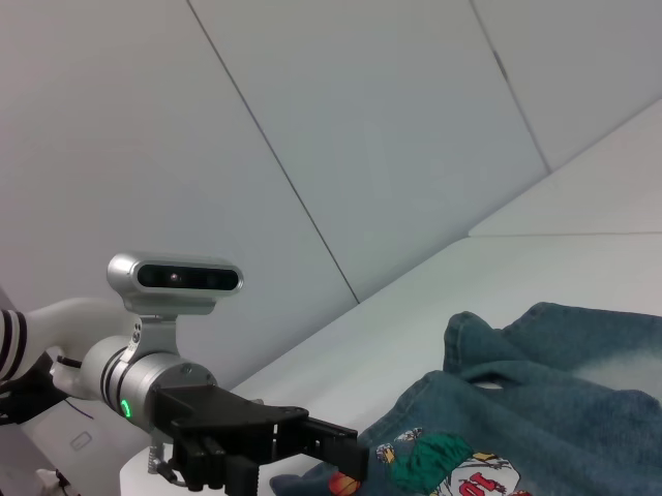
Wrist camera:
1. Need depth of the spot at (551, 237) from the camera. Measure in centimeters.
78.1 cm
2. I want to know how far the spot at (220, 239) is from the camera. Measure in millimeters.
890 mm
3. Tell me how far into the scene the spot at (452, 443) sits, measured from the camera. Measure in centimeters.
47.2 cm
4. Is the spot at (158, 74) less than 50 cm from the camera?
Nope
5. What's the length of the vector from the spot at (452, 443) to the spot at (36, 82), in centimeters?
67.0 cm
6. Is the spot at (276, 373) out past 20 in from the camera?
Yep
